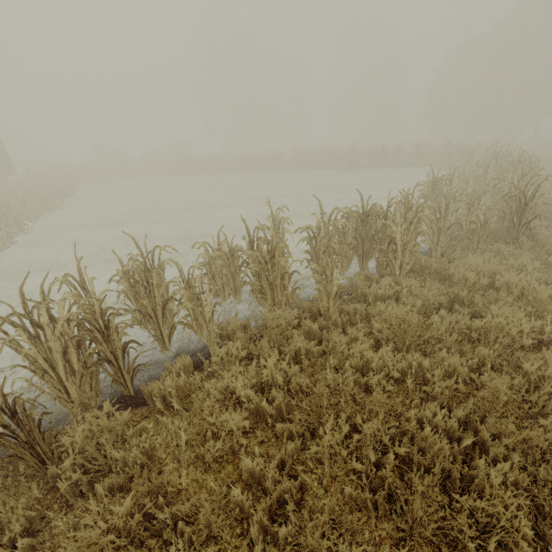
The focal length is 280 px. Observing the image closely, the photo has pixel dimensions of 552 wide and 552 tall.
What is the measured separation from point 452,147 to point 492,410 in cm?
2206

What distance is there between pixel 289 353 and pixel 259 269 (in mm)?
1448

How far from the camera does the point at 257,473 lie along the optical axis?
2795mm

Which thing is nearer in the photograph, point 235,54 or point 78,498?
point 78,498

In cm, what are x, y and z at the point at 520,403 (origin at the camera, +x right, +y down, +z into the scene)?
(306, 159, 345)

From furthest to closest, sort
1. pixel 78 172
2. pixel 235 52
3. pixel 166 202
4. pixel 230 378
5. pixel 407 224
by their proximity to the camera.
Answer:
pixel 235 52 → pixel 78 172 → pixel 166 202 → pixel 407 224 → pixel 230 378

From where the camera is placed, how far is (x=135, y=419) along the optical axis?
3596 millimetres

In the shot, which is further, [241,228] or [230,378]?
[241,228]

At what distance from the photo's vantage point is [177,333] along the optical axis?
212 inches

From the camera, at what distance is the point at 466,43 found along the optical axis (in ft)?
101

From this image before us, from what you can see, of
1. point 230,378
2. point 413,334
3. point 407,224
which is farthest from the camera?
point 407,224

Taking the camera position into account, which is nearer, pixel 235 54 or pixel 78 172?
pixel 78 172

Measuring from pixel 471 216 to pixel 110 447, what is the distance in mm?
8547

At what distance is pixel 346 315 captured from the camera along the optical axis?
5074 millimetres

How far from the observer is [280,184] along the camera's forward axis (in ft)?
70.1

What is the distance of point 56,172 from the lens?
2330 cm

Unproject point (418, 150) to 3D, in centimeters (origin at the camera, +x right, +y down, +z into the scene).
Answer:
(1157, -1017, 2238)
